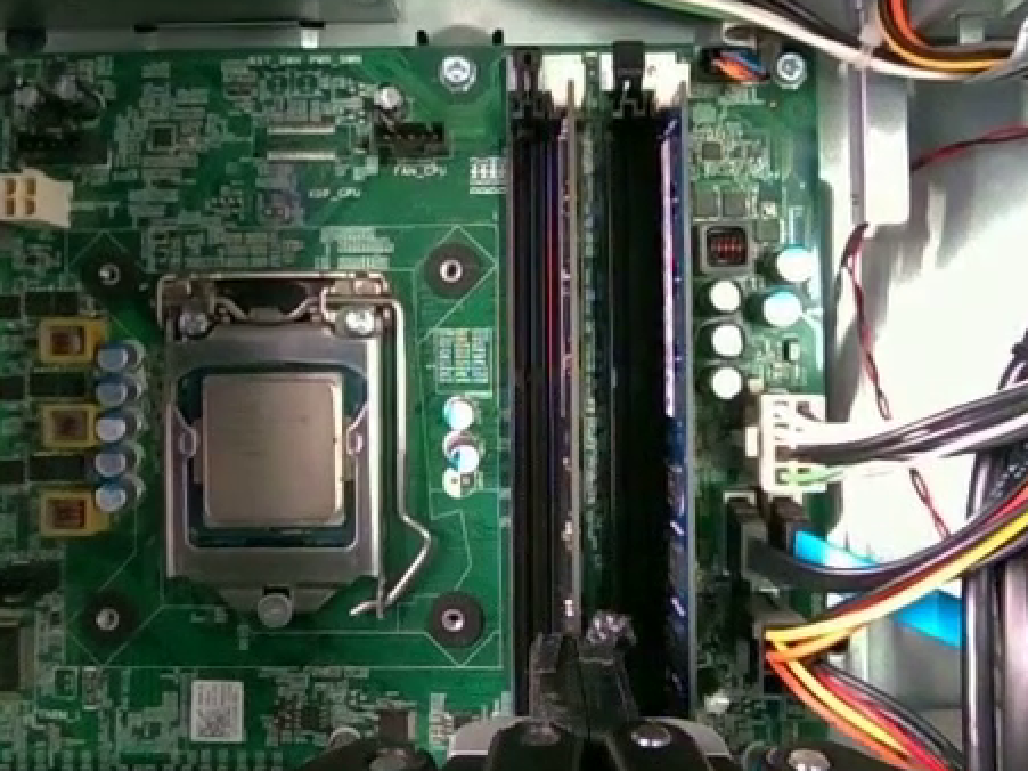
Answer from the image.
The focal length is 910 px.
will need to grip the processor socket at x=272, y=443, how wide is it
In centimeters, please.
3.0 centimeters
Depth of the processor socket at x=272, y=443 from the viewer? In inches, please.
7.5 inches
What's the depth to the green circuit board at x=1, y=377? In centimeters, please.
19.6 centimeters
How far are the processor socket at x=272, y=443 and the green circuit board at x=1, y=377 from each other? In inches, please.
2.5 inches
